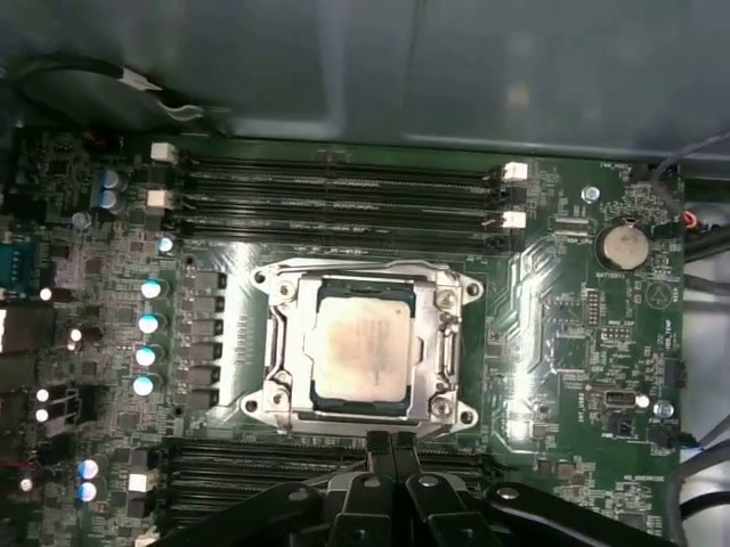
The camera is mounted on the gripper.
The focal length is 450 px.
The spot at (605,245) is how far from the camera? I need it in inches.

About 8 in

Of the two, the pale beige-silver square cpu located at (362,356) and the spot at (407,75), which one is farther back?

The pale beige-silver square cpu located at (362,356)

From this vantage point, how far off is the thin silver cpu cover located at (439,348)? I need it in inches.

About 8 in

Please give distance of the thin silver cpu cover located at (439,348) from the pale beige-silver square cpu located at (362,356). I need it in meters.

About 0.03 m

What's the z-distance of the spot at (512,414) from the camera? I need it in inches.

About 8 in

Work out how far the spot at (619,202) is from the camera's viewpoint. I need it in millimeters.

About 204 mm

